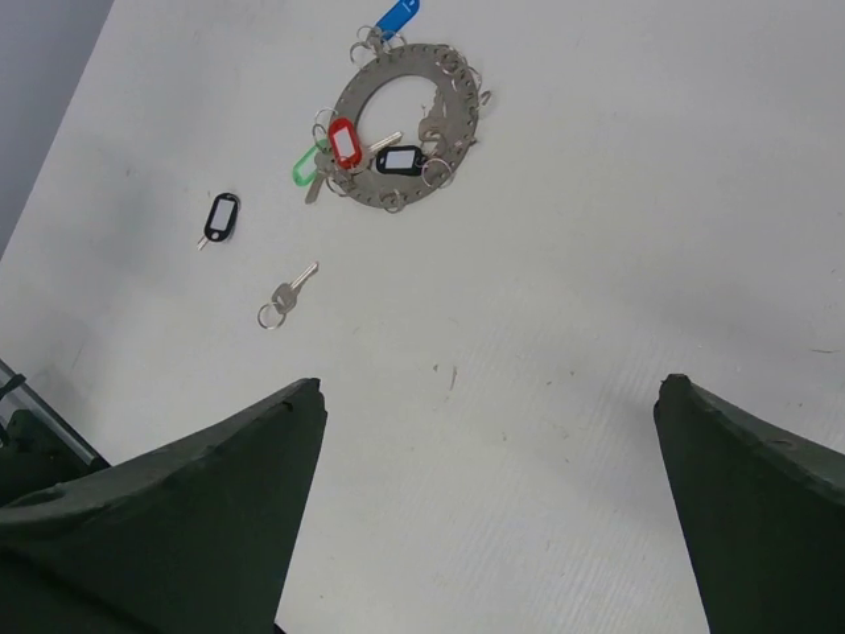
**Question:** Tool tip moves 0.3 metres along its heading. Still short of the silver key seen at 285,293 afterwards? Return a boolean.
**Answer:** False

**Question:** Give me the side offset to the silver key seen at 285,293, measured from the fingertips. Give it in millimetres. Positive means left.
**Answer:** +175

